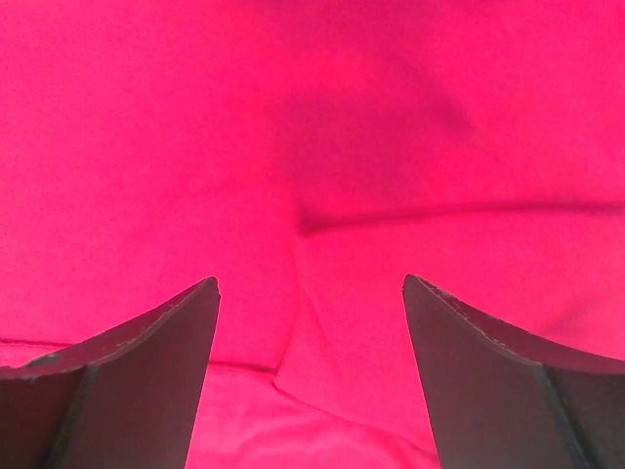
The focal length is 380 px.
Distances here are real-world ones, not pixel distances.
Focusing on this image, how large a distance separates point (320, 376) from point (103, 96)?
21.0cm

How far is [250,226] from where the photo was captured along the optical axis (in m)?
0.219

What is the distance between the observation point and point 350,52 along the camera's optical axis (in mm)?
174

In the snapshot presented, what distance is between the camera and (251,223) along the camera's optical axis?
21.8cm

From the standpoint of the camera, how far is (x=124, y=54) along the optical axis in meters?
0.201

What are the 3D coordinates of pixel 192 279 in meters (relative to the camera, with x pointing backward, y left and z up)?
(-0.241, 0.076, -0.025)

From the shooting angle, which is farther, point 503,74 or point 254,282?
point 254,282

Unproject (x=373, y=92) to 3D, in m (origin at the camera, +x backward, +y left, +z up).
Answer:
(-0.178, -0.028, 0.069)

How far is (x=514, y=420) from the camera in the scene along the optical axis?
6.8 cm

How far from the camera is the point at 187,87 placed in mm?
198

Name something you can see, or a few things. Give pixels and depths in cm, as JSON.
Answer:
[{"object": "shirt", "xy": [322, 194], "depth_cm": 20.3}]

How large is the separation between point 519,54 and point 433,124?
0.147 ft

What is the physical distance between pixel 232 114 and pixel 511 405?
17.6 cm

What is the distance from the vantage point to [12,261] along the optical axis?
0.877 ft

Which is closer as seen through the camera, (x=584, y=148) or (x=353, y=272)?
(x=584, y=148)

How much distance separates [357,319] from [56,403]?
18.3 centimetres

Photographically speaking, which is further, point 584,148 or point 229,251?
point 229,251

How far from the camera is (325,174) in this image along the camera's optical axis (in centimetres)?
19.8
